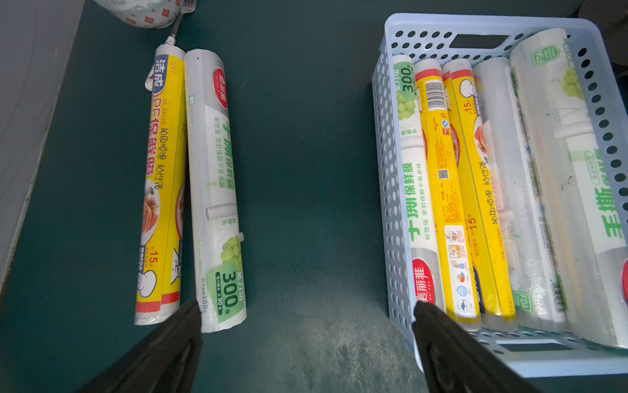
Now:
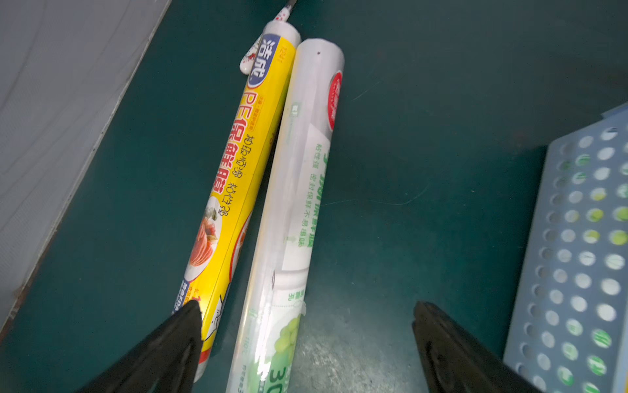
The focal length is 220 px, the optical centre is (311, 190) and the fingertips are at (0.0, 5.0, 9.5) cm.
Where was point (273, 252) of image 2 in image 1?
[202, 196]
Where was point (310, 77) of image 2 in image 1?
[196, 75]
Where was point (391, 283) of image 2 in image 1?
[301, 198]
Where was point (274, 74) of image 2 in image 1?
[171, 81]
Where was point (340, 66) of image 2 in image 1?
[218, 64]
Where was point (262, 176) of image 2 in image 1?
[184, 155]
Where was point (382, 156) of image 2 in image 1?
[271, 118]
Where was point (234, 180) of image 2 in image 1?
[161, 162]
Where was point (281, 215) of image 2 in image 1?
[200, 171]
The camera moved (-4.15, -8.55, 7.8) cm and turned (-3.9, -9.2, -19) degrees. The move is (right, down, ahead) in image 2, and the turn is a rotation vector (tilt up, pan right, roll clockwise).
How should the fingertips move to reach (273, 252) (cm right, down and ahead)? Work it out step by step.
In image 1: (202, 196)
Lens distortion: small
Corrected for the turn = (202, 196) rotated by (3.9, 9.2, 19) degrees = (248, 153)
Disparity in y = 153 - 252 = -99 px
Pixels from centre = 153 - 190 = -37 px
Depth = (focal length · move down - pixels from centre · move ahead) / disparity = (220 · (-8.55) - (-37) · 7.8) / (-99) = (-1881 - (-288.6)) / (-99) = -1592.4 / (-99) = 16.1 cm
Right of the camera ≈ -2.8 cm
Down from the camera ≈ 4.3 cm
From the fingertips = (right, down, depth) - fingertips = (-2.8, 4.3, 16.1) - (0.0, 5.0, 9.5) = (-2.8, -0.7, 6.6) cm
Would the fingertips close on that exact spot? no
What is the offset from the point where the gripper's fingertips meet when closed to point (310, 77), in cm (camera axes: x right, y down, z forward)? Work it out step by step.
In image 1: (196, 75)
Lens distortion: small, but non-square pixels can throw off triangulation
Depth by eye ≈ 18.9 cm
Right of the camera ≈ -0.1 cm
Down from the camera ≈ -9.1 cm
From the fingertips = (right, down, depth) - fingertips = (-0.1, -9.1, 18.9) - (0.0, 5.0, 9.5) = (-0.1, -14.1, 9.4) cm
Would the fingertips close on that exact spot? no
